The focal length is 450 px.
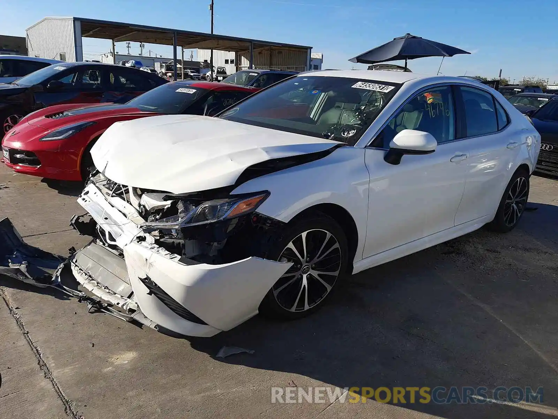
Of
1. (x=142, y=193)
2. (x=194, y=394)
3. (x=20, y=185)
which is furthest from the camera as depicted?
(x=20, y=185)

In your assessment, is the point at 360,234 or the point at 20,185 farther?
the point at 20,185

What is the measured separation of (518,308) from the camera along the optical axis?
3.48m

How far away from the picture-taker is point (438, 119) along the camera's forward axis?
3.79 metres

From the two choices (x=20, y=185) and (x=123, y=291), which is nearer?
(x=123, y=291)

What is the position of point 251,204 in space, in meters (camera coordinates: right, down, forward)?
(-0.15, -0.03, 2.47)

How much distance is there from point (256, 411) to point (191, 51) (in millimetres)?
56152

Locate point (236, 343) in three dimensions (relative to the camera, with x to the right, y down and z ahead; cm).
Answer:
(-26, 81, 275)

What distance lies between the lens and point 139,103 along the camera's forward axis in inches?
245

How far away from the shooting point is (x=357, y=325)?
303 cm

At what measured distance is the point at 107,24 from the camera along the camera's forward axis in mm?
20078

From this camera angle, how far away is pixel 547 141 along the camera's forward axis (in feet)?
27.4

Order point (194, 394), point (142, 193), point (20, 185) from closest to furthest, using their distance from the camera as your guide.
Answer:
point (194, 394) < point (142, 193) < point (20, 185)

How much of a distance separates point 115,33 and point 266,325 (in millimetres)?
24539

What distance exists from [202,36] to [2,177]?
65.1 ft

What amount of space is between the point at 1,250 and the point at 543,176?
9109mm

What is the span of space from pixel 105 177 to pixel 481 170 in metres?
3.18

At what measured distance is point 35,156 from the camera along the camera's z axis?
5.18 metres

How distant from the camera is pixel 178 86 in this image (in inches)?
254

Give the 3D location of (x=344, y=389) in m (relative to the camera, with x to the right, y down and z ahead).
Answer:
(0.35, 0.97, 2.44)

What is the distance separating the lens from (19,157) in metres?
5.26

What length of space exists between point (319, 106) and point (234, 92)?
3.05 meters

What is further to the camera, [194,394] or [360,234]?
[360,234]
